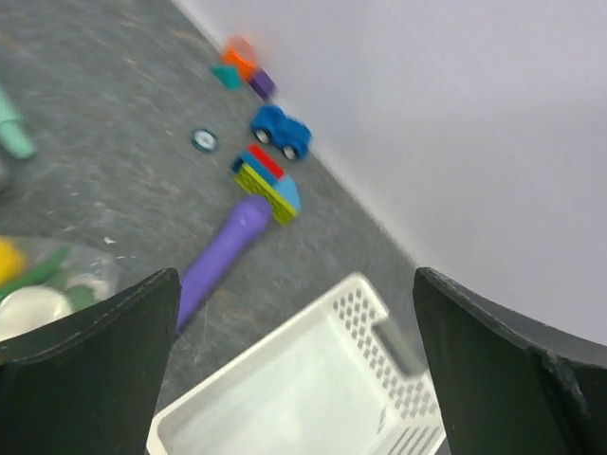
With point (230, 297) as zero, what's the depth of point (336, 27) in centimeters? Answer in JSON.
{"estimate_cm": 9.2}

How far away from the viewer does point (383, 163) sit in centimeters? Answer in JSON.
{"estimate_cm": 65.5}

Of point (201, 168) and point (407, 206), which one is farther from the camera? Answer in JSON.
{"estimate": "point (407, 206)"}

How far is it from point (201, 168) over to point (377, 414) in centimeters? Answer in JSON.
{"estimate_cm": 39.1}

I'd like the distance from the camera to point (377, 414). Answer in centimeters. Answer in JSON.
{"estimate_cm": 51.2}

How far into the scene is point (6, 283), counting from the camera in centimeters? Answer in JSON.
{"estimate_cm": 30.7}

